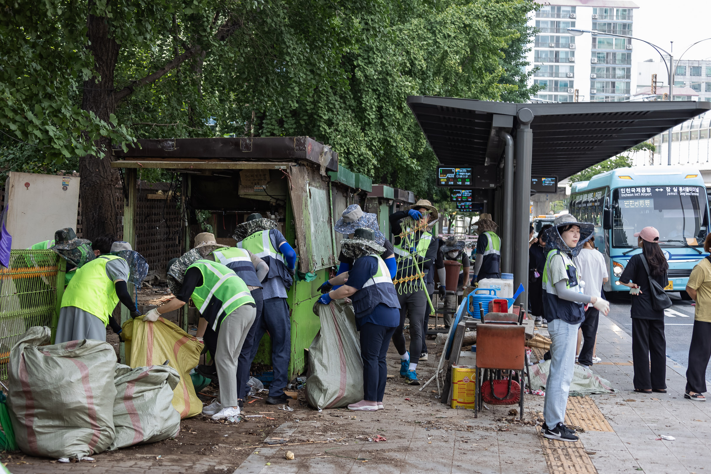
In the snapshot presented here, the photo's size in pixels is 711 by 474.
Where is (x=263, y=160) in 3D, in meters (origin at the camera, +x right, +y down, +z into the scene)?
(-0.96, -0.80, 7.01)

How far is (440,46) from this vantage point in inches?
686

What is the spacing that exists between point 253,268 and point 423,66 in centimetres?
1150

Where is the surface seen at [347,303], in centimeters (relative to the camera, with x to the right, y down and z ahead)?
(-8, 66, 661)

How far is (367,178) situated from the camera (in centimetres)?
1152

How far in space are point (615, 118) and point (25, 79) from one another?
714 centimetres

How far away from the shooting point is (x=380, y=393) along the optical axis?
20.8ft

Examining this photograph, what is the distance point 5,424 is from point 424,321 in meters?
5.17

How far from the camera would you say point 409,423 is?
19.0ft

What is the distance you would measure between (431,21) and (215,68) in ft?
24.8

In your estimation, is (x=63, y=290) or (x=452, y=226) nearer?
(x=63, y=290)

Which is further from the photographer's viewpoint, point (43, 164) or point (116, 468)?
point (43, 164)

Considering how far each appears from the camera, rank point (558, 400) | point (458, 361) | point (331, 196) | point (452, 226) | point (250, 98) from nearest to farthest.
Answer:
point (558, 400) < point (458, 361) < point (331, 196) < point (250, 98) < point (452, 226)

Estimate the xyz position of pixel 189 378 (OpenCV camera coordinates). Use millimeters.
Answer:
(-1458, 1248, 5874)

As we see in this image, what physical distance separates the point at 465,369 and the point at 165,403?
282 centimetres

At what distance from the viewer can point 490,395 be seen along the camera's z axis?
20.4 feet

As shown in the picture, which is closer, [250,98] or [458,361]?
[458,361]

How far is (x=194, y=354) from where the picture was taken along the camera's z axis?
19.3 ft

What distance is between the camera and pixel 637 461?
4.86 metres

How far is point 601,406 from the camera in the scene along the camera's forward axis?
21.5 feet

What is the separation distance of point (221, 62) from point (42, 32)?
15.8ft

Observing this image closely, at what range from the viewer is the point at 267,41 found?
11.5 metres

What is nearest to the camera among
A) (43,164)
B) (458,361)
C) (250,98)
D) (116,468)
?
(116,468)
